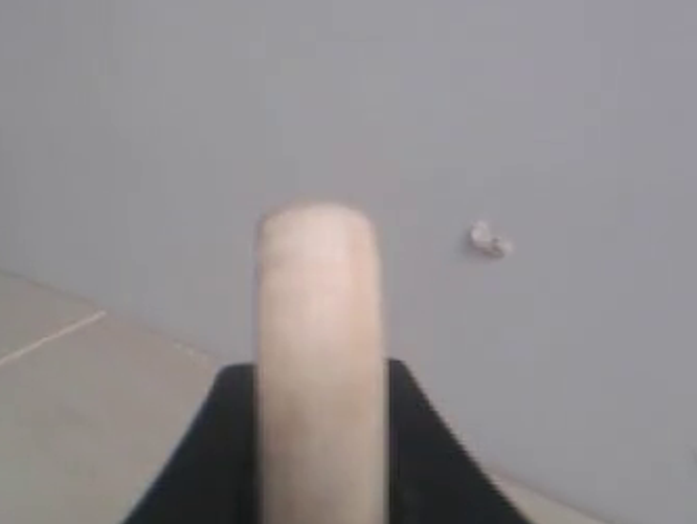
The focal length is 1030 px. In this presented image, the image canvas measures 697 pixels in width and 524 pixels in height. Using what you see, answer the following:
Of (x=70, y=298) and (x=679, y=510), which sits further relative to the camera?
(x=70, y=298)

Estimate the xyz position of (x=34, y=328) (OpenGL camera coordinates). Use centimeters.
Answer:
(-28.3, -5.9, -92.9)

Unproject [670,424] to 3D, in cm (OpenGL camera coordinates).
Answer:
(12.2, -6.1, -41.1)

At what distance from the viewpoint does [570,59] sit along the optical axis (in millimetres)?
373

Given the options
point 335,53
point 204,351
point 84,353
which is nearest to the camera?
point 335,53

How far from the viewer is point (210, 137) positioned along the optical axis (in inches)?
24.59

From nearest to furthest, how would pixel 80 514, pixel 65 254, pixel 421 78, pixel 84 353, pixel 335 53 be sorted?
pixel 421 78 < pixel 335 53 < pixel 80 514 < pixel 84 353 < pixel 65 254

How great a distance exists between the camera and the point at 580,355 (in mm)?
437

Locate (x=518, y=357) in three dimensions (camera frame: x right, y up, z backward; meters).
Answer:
(0.075, -0.042, -0.471)

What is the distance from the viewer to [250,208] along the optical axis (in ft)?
2.037

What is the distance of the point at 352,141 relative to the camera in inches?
19.89

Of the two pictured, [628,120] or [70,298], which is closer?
[628,120]

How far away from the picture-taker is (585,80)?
14.64 inches

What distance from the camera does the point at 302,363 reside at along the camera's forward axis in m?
0.089

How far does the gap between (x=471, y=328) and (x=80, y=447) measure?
30.7 centimetres

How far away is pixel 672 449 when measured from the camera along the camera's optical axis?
41.7 centimetres

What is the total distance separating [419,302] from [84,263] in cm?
48.0

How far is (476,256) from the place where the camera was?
464 mm

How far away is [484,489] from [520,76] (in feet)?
1.047

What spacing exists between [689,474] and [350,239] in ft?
1.171

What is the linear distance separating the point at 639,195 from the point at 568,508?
169 mm

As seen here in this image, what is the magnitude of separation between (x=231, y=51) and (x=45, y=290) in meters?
0.546

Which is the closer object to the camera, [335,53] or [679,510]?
[679,510]
